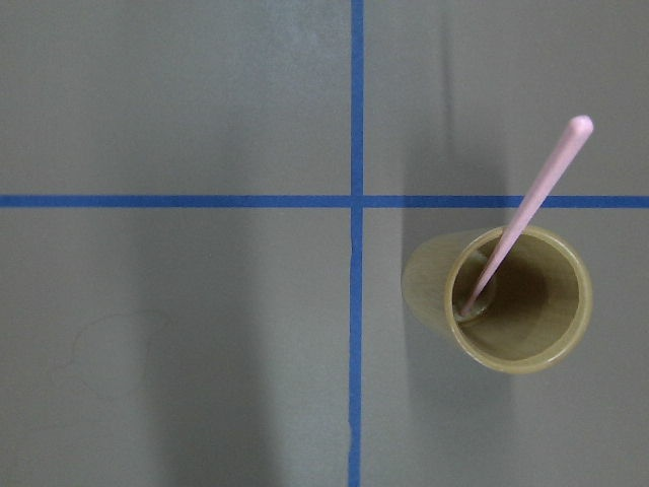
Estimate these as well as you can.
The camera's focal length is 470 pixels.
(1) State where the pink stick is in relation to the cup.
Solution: The pink stick is standing in the cup, leaning against its rim.
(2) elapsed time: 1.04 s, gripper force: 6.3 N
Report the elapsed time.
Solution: The elapsed time is 1.04 s.
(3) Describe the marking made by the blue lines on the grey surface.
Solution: A cross of straight lines
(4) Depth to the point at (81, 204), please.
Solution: around 0.378m
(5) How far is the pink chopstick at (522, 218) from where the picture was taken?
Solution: around 0.232m
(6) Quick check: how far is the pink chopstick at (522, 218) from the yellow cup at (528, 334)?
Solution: around 0.096m
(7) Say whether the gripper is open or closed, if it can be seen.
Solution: No gripper is visible in the photo, so it can't be said whether it is open or closed.
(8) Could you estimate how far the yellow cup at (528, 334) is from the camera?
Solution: around 0.292m
